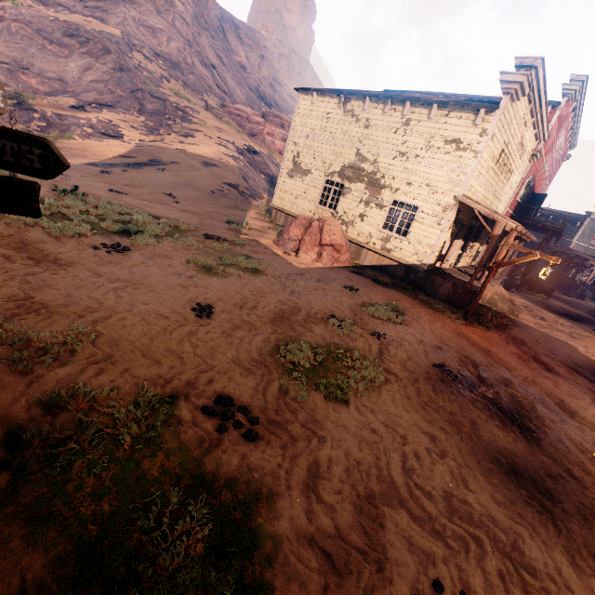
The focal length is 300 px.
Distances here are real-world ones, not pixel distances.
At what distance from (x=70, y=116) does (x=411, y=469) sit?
32.6 meters

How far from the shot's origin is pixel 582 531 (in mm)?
3852

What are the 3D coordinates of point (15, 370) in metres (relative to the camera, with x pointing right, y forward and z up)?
(-3.30, 3.48, -0.85)

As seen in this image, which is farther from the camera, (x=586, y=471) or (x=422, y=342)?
(x=422, y=342)

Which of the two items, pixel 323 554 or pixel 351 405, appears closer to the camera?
pixel 323 554

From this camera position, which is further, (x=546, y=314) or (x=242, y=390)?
(x=546, y=314)

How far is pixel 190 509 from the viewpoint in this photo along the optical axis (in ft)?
8.92

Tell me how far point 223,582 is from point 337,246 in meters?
11.7

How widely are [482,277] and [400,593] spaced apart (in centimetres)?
1412

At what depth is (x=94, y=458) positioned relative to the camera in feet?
9.34

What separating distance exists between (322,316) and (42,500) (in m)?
6.09

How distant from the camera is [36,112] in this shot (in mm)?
23094

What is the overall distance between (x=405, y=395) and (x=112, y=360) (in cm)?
490

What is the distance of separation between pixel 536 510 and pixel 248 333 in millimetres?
5091

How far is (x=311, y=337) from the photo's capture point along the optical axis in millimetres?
6562

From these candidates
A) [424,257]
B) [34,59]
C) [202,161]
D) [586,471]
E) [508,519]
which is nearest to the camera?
[508,519]

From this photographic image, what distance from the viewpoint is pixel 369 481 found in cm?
362

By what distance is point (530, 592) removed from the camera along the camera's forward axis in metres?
2.97

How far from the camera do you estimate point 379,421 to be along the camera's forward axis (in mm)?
4707

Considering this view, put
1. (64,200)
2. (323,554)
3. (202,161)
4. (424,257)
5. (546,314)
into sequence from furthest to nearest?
(202,161)
(546,314)
(424,257)
(64,200)
(323,554)

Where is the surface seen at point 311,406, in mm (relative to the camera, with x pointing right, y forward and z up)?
(220, 4543, -1668)

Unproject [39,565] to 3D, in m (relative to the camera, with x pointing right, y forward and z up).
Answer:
(-1.84, 2.12, -1.91)

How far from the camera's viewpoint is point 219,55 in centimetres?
4766
